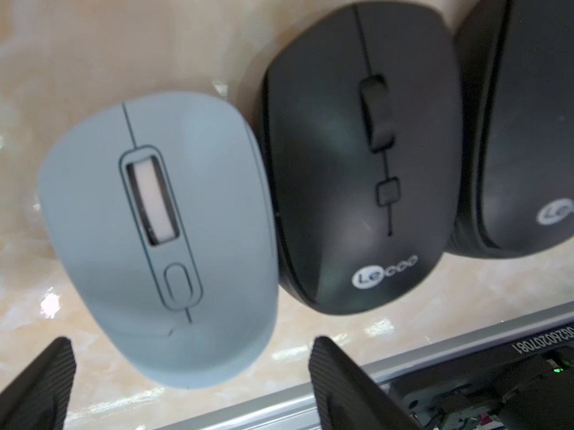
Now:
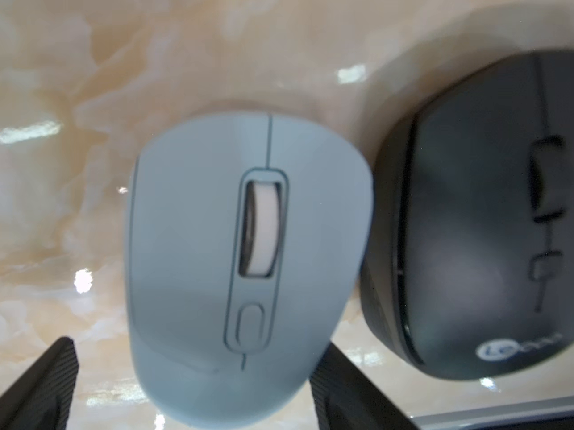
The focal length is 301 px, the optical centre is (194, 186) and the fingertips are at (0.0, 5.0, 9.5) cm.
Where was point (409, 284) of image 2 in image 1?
[285, 225]
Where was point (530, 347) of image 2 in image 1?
[393, 270]
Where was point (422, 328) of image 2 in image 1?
[303, 267]
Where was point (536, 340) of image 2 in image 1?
[397, 264]
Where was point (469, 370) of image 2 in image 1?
[354, 302]
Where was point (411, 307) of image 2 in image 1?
[291, 247]
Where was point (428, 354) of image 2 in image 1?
[315, 292]
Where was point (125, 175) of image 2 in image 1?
[12, 147]
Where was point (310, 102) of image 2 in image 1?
[182, 67]
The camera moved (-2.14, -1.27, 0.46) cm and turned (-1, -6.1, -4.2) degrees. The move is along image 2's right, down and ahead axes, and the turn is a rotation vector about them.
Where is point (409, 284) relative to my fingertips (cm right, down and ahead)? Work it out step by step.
Same point in image 1: (285, 225)
Lens distortion: small
Corrected for the turn = (285, 225) rotated by (1, 6.1, 4.2) degrees = (318, 229)
Shift in x = 318 - 409 = -91 px
Pixels from centre = 318 - 194 = 124 px
Depth = (focal length * move right - pixels from centre * move ahead) / shift = (301 * (-2.14) - 124 * 0.46) / (-91) = (-644.14 - 57.04) / (-91) = -701.18 / (-91) = 7.7 cm
Right of the camera ≈ 5.5 cm
Down from the camera ≈ 2.3 cm
From the fingertips = (right, down, depth) - fingertips = (5.5, 2.3, 7.7) - (0.0, 5.0, 9.5) = (5.5, -2.7, -1.8) cm
Would closing now pinch that exact spot? no
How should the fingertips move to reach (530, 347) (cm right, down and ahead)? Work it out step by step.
Same point in image 1: (393, 270)
Lens distortion: small
Corrected for the turn = (393, 270) rotated by (1, 6.1, 4.2) degrees = (434, 287)
Shift in x = 434 - 530 = -96 px
Pixels from centre = 434 - 194 = 240 px
Depth = (focal length * move right - pixels from centre * move ahead) / shift = (301 * (-2.14) - 240 * 0.46) / (-96) = (-644.14 - 110.4) / (-96) = -754.54 / (-96) = 7.9 cm
Right of the camera ≈ 8.9 cm
Down from the camera ≈ 3.9 cm
From the fingertips = (right, down, depth) - fingertips = (8.9, 3.9, 7.9) - (0.0, 5.0, 9.5) = (8.9, -1.1, -1.6) cm
Would closing now pinch that exact spot? no
